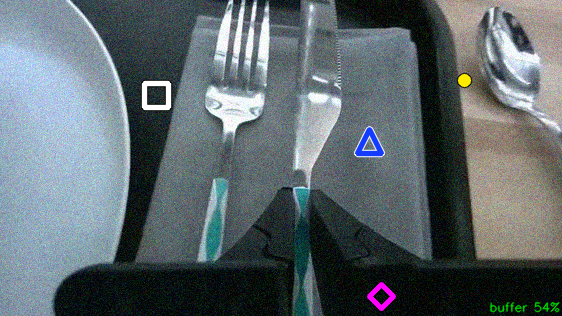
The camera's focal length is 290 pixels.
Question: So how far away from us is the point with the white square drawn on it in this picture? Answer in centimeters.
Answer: 15.3 centimetres

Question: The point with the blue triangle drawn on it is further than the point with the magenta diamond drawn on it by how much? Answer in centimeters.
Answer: 9.2 centimetres

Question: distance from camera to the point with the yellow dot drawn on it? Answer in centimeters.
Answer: 16.1 centimetres

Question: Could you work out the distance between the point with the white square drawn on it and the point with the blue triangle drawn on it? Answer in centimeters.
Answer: 11.4 centimetres

